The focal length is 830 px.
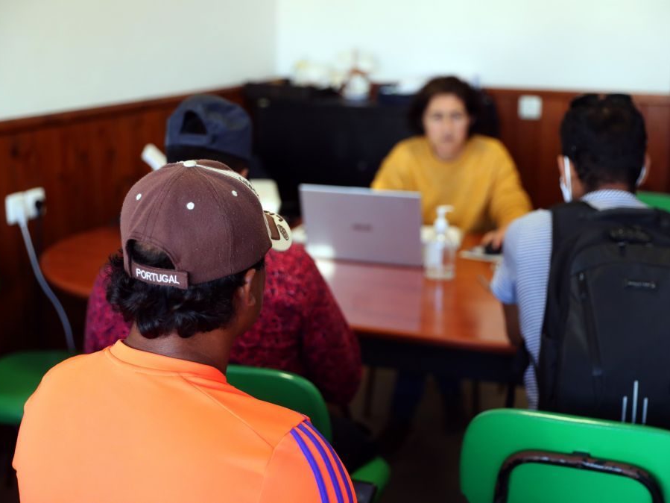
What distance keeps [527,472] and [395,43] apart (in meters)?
3.45

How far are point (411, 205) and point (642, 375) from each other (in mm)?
960

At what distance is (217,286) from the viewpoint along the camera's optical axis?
3.53ft

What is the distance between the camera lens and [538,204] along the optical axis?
453 centimetres

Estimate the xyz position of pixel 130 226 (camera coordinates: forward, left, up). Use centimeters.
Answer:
(108, 26, 3)

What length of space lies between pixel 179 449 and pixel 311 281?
0.86 metres

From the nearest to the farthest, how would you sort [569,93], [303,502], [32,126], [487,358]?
[303,502]
[487,358]
[32,126]
[569,93]

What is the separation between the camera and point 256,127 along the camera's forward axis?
462cm

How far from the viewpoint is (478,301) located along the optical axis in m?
2.27

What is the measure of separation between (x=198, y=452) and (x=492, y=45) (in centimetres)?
381

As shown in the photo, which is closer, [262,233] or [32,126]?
[262,233]

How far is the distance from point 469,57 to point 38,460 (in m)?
3.81

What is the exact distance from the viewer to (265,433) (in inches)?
38.7

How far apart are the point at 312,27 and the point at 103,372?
155 inches

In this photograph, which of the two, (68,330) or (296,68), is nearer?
(68,330)

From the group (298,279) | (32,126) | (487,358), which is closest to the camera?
(298,279)

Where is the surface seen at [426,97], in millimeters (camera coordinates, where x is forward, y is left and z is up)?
(3244, -357, 600)

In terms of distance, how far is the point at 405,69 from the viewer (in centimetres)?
462

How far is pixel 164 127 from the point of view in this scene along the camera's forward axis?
3.70 metres

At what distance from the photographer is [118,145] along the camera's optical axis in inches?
136

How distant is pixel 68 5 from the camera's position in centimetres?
308

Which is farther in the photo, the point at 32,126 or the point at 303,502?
the point at 32,126

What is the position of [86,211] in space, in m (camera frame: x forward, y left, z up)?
(3.31, 0.98, 0.16)
